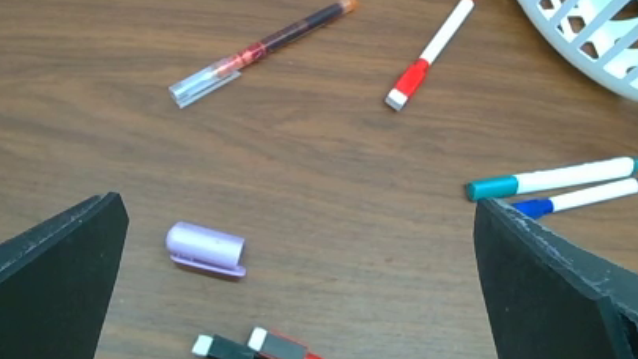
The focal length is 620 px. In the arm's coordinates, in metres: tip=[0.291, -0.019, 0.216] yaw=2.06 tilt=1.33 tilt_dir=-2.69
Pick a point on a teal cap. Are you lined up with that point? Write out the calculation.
Teal cap: pixel (498, 185)
Spot straight below the gripper: (252, 329)
Offset right in the picture ≈ 0.146 m
Offset up in the picture ≈ 0.089 m
Picture right, in the arm's axes = (cos(yaw), sin(yaw)) = (cos(2.06), sin(2.06)) = (-0.470, 0.883)
Picture up, in the arm's axes = (-sin(yaw), cos(yaw)) = (-0.883, -0.470)
Move = offset right × picture right + offset up × picture up = 0.146 × (-0.470, 0.883) + 0.089 × (-0.883, -0.470) = (-0.147, 0.087) m
Target = tip + move = (0.291, -0.019) + (-0.147, 0.087) = (0.144, 0.068) m
Length of the move = √((-0.147)² + 0.087²) = 0.171 m
Lined up (within 0.02 m)? 0.171 ≥ 0.02, so no
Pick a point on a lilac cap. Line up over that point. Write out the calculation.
Lilac cap: pixel (200, 247)
Spot straight below the gripper: (252, 329)
Offset right in the picture ≈ -0.030 m
Offset up in the picture ≈ 0.039 m
Picture right, in the arm's axes = (cos(yaw), sin(yaw)) = (cos(2.06), sin(2.06)) = (-0.470, 0.883)
Picture up, in the arm's axes = (-sin(yaw), cos(yaw)) = (-0.883, -0.470)
Move = offset right × picture right + offset up × picture up = -0.030 × (-0.470, 0.883) + 0.039 × (-0.883, -0.470) = (-0.020, -0.045) m
Target = tip + move = (0.291, -0.019) + (-0.020, -0.045) = (0.271, -0.064) m
Length of the move = √((-0.020)² + (-0.045)²) = 0.049 m
Lined up already (within 0.02 m)? 0.049 ≥ 0.02, so no
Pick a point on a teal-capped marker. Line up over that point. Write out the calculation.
Teal-capped marker: pixel (610, 169)
Spot straight below the gripper: (252, 329)
Offset right in the picture ≈ 0.226 m
Offset up in the picture ≈ 0.105 m
Picture right, in the arm's axes = (cos(yaw), sin(yaw)) = (cos(2.06), sin(2.06)) = (-0.470, 0.883)
Picture up, in the arm's axes = (-sin(yaw), cos(yaw)) = (-0.883, -0.470)
Move = offset right × picture right + offset up × picture up = 0.226 × (-0.470, 0.883) + 0.105 × (-0.883, -0.470) = (-0.199, 0.150) m
Target = tip + move = (0.291, -0.019) + (-0.199, 0.150) = (0.092, 0.131) m
Length of the move = √((-0.199)² + 0.150²) = 0.249 m
Lined up already (within 0.02 m)? 0.249 ≥ 0.02, so no
